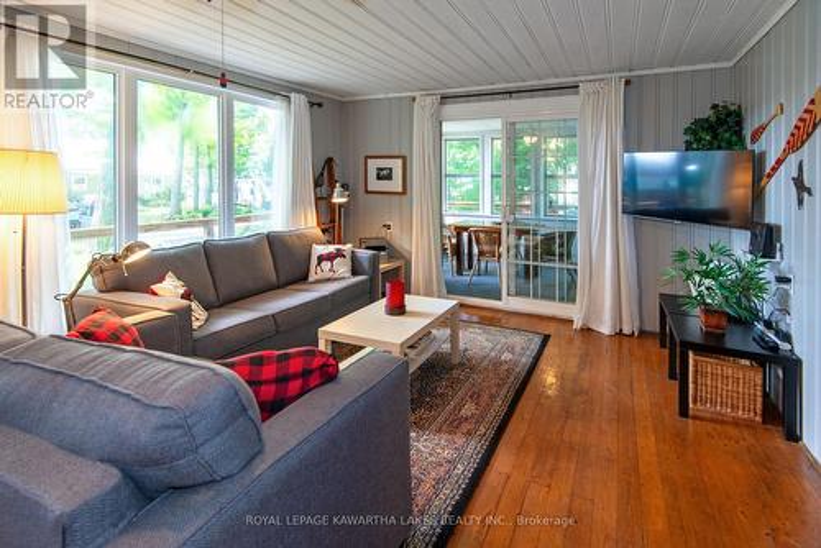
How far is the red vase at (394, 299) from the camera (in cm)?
330.6
